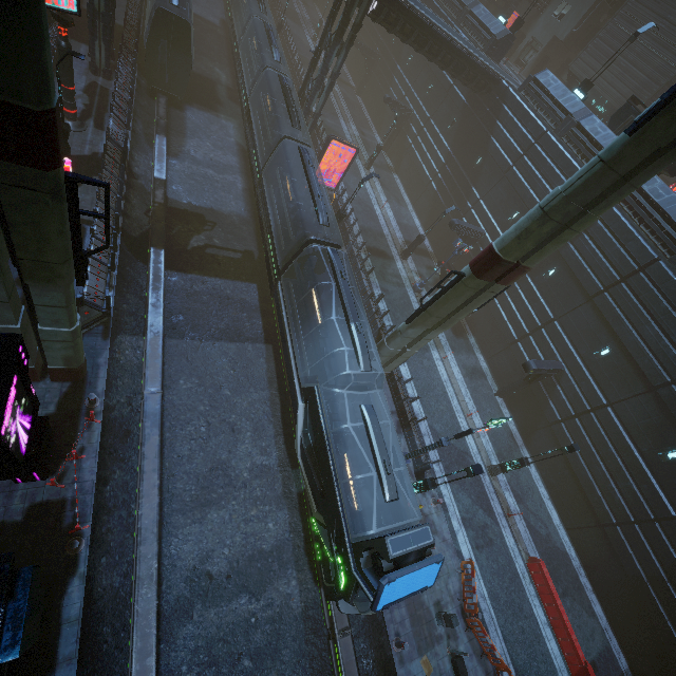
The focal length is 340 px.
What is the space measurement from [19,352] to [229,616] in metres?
11.2

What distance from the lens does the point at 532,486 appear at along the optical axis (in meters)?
21.9

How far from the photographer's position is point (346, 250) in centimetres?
2511

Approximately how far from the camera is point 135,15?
87.7 feet

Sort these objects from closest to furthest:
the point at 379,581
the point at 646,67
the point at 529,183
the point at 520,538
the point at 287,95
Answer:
the point at 379,581 → the point at 520,538 → the point at 287,95 → the point at 529,183 → the point at 646,67

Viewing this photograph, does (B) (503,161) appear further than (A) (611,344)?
Yes

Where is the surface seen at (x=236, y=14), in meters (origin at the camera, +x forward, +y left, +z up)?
(33.00, 9.95, 31.61)

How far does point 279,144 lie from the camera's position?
20.1m

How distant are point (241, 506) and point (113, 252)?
1202 cm

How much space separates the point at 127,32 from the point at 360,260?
23701mm

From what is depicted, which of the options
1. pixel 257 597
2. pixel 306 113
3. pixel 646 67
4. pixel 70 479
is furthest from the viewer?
pixel 646 67

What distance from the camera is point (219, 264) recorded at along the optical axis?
2002cm

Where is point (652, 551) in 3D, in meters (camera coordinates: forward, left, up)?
(17.77, -16.52, -11.24)

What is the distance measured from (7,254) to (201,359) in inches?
355

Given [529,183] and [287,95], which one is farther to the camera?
[529,183]

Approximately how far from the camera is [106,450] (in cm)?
1220

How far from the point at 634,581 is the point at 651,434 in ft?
26.2

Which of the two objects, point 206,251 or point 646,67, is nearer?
point 206,251

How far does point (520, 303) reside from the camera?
24547mm

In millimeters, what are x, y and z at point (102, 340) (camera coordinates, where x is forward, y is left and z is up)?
(13680, 9512, -107)

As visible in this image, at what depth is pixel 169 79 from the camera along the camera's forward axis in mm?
23719

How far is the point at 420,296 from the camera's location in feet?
88.5

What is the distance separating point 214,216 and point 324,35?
1588 cm
